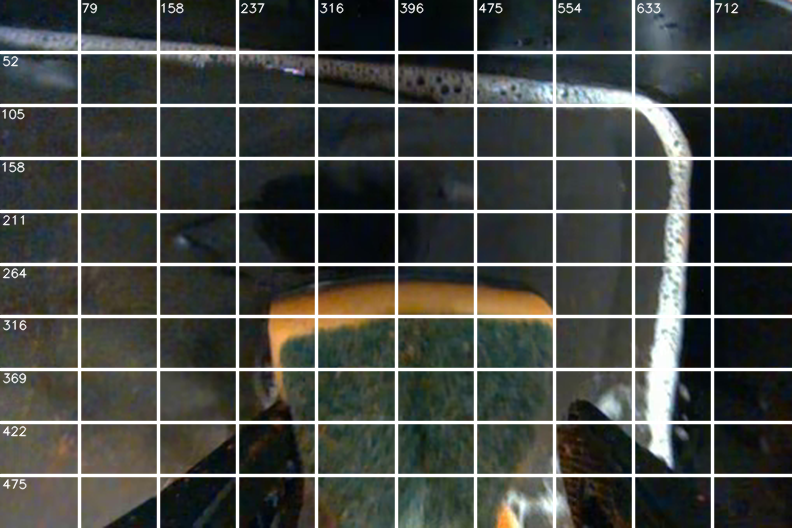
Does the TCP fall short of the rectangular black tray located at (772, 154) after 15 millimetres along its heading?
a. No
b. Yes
b

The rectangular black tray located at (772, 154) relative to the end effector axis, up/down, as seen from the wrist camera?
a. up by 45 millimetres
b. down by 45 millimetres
a

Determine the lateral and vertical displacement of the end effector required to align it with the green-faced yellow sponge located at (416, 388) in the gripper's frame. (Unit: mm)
Left by 2 millimetres; up by 17 millimetres.

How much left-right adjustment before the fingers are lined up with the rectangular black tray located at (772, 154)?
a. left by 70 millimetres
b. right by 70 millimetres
b

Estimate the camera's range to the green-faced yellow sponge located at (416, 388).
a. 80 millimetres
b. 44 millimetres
a

